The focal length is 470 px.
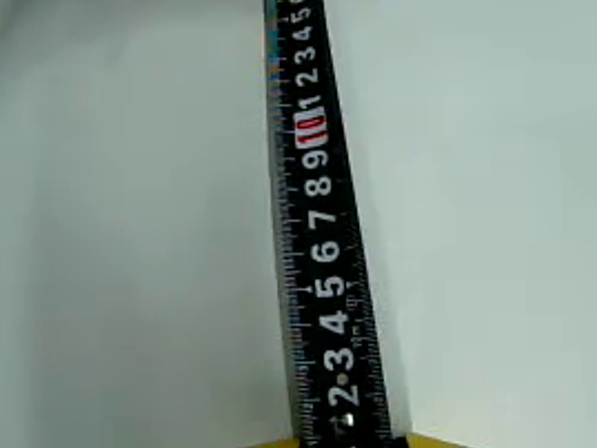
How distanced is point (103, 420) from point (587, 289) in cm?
16.4

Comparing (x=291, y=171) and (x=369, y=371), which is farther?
(x=291, y=171)

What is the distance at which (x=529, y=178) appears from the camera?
13.9 centimetres

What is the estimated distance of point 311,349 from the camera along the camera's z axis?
0.383 ft

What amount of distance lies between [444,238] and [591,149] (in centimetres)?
6.4

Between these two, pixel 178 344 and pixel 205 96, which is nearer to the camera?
pixel 178 344

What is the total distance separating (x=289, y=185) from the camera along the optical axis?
5.24 inches

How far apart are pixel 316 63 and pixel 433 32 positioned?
0.05 metres

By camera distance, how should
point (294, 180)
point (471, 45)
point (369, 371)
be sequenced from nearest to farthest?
point (369, 371) < point (294, 180) < point (471, 45)

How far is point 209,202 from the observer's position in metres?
0.15

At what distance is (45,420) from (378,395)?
12.0cm

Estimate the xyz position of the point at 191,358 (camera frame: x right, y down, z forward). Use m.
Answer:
(-0.034, 0.042, 0.141)

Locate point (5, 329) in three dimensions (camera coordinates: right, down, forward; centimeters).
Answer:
(-11.4, 4.1, 15.3)

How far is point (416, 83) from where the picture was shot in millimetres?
153

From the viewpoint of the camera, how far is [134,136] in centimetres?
16.4

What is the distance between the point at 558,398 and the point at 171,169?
5.78 inches

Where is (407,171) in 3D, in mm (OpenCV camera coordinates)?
(34, -17, 146)

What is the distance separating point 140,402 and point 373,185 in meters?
0.10

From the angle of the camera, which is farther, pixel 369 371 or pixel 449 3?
pixel 449 3

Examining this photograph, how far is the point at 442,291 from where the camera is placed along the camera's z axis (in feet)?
0.44

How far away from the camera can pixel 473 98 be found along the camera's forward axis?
14.9cm

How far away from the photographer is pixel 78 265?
155 millimetres

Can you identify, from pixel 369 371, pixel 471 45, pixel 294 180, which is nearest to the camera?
pixel 369 371
